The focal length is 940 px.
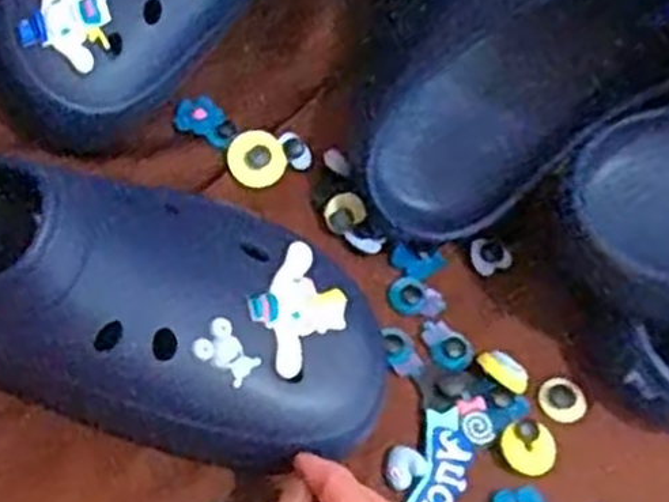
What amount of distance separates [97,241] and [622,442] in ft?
0.897

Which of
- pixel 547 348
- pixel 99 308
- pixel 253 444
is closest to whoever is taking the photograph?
pixel 99 308

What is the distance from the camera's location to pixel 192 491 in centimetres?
42.2

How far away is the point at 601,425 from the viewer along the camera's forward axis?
0.494 meters

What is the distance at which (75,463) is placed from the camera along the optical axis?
40.7 centimetres

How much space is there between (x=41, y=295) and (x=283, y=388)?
0.108 meters

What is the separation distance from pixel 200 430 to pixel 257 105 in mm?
225

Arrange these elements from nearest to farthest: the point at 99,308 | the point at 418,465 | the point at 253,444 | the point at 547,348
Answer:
the point at 99,308, the point at 253,444, the point at 418,465, the point at 547,348

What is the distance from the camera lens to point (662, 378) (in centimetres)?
47.4

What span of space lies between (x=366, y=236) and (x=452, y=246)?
43mm

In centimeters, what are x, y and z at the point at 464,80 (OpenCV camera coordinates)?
(5.5, -7.8, 47.6)

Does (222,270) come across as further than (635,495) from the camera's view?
No

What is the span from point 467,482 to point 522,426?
0.038m

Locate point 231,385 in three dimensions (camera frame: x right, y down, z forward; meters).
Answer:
(-0.041, 0.054, 0.383)

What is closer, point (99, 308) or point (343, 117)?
point (99, 308)

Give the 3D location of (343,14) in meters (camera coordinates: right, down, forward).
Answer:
(0.001, -0.130, 0.549)

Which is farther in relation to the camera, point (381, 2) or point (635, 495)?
point (381, 2)

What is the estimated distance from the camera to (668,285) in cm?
46.6

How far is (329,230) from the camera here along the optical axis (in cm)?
50.5

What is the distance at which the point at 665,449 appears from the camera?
0.500m

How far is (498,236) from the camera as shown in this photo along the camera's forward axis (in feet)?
1.690

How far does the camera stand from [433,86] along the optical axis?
0.476m

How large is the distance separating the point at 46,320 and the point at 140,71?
0.158 m
